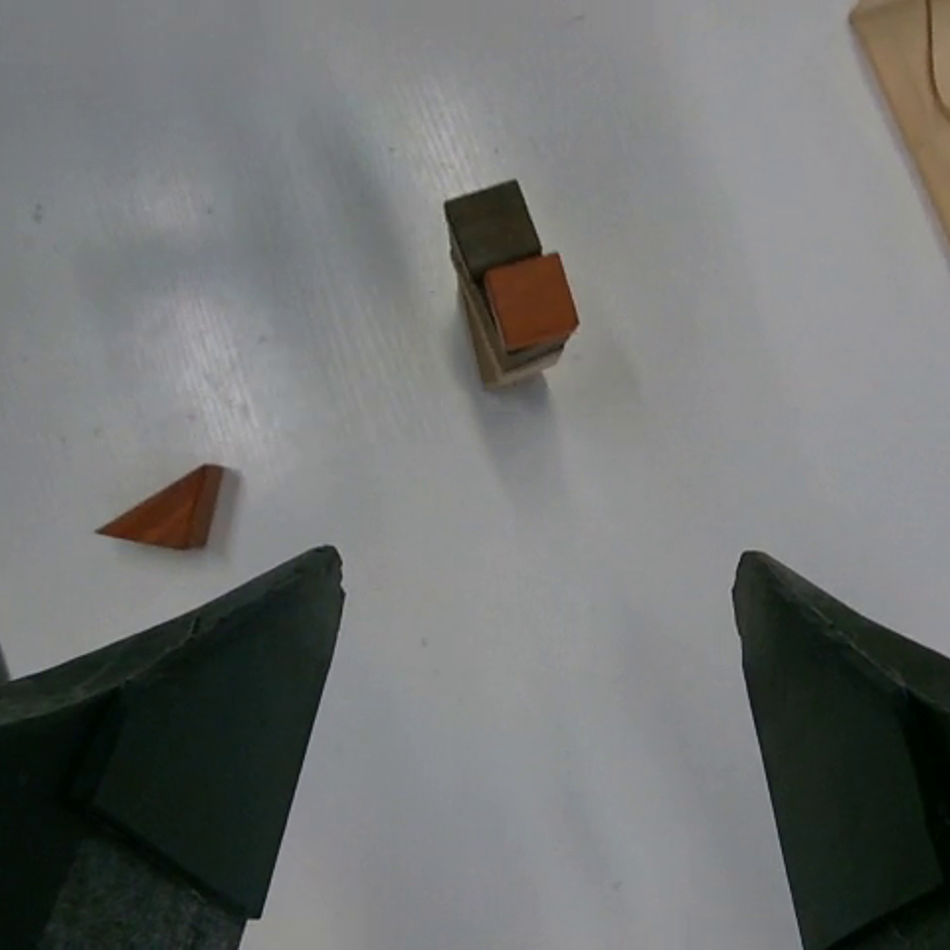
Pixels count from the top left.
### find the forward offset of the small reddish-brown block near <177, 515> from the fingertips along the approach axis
13.3 centimetres forward.

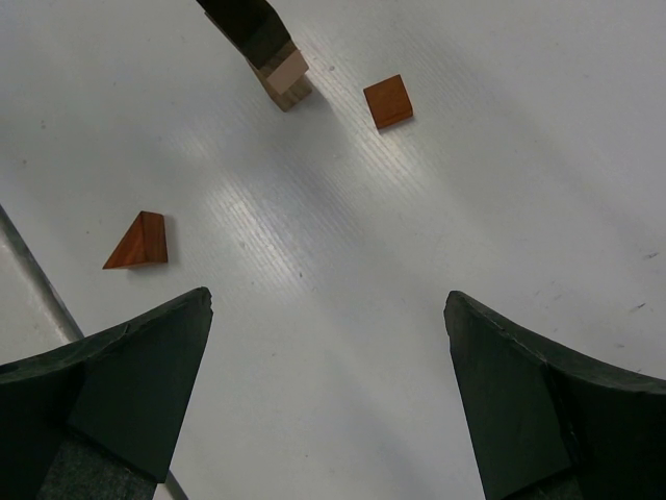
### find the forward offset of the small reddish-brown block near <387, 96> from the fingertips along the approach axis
20.1 centimetres forward.

